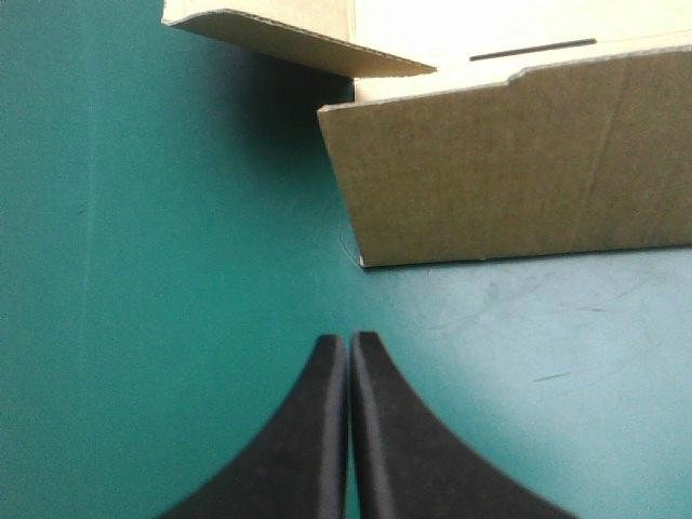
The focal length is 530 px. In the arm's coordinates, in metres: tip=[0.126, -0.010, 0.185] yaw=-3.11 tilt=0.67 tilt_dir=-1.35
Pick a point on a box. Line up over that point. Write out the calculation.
Box: at (510, 129)
Going straight down, the gripper lands at: (388, 382)
Offset right in the picture ~ 0.048 m
Offset up in the picture ~ 0.074 m
Picture right, in the arm's axes = (cos(yaw), sin(yaw)) = (cos(-3.11), sin(-3.11)) = (-1.000, -0.032)
Picture up, in the arm's axes = (-sin(yaw), cos(yaw)) = (0.032, -1.000)
Move = offset right * picture right + offset up * picture up = 0.048 * (-1.000, -0.032) + 0.074 * (0.032, -1.000) = (-0.046, -0.076) m
Target = tip + move = (0.126, -0.010) + (-0.046, -0.076) = (0.080, -0.086) m
Distance to move = sqrt((-0.046)**2 + (-0.076)**2) = 0.089 m
Lined up before moving (within 0.02 m)? 0.089 >= 0.02, so no
